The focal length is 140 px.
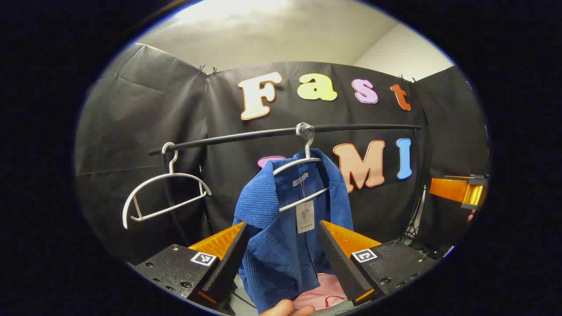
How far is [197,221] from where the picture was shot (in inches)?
22.66

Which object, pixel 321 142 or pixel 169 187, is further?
pixel 321 142

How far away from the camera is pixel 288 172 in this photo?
0.872 ft

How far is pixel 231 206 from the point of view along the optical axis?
0.67 m

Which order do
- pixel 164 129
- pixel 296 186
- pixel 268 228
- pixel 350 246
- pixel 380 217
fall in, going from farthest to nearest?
pixel 380 217, pixel 164 129, pixel 296 186, pixel 268 228, pixel 350 246

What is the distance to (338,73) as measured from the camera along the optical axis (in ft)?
2.24

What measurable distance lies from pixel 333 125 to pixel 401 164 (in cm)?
70.4

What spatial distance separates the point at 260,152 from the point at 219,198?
1.150ft

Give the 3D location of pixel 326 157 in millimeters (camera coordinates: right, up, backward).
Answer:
(103, 10, -312)

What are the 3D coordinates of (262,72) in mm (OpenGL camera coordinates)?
(-111, 610, -686)

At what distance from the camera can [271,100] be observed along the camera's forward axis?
678mm

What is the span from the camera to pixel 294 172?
276 millimetres

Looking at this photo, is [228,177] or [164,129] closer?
[164,129]

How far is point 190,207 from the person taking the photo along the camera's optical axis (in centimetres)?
55.7

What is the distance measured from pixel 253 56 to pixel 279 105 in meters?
0.57

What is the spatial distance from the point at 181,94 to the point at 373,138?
1.07m

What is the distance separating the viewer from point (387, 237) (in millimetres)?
568

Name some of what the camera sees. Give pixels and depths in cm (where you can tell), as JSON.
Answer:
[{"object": "blue ribbed cloth jacket", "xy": [281, 250]}, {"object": "white wire hanger", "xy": [307, 161]}, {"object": "black rail", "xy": [263, 134], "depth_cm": 29.4}]
